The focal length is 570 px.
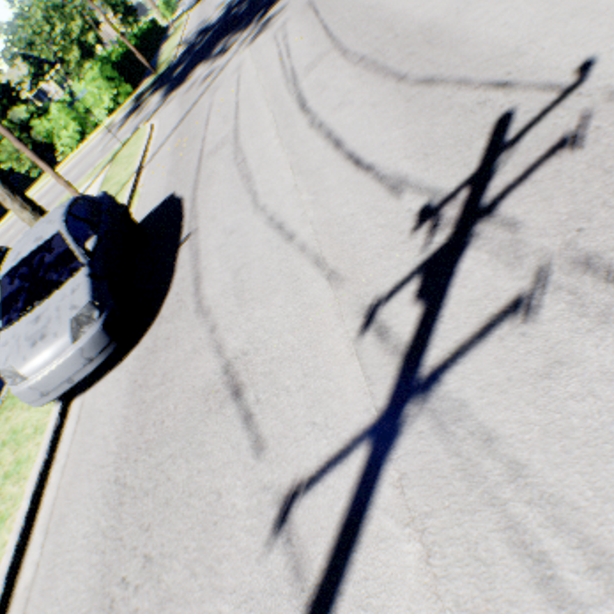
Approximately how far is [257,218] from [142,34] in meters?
47.0

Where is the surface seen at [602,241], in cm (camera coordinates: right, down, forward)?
(195, -43, 373)

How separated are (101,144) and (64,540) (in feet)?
86.6

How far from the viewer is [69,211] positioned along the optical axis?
9.38 metres

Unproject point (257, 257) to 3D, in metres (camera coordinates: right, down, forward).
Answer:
(-0.63, -0.62, 7.18)

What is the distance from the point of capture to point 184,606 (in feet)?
13.2

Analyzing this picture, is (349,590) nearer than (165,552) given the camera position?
Yes

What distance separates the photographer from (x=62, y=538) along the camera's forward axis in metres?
5.77

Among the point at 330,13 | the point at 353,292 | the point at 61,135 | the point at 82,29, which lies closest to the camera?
the point at 353,292

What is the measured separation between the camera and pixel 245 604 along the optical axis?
3665 mm

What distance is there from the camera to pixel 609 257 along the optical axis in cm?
360

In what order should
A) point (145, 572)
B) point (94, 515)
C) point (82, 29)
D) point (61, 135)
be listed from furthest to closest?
point (82, 29)
point (61, 135)
point (94, 515)
point (145, 572)

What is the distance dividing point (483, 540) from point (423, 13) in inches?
346

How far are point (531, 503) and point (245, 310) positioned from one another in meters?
4.14

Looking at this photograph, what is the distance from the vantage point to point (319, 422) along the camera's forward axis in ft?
14.3

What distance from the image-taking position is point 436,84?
714 centimetres

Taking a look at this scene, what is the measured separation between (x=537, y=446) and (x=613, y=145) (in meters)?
2.56

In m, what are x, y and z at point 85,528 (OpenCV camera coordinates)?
(-2.21, 2.21, 5.61)

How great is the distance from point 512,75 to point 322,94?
450 cm

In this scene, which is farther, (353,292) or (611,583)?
(353,292)

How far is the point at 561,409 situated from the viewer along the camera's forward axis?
3107 mm

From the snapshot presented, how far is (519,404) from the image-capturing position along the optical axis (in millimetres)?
3304

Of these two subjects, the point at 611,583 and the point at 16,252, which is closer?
the point at 611,583
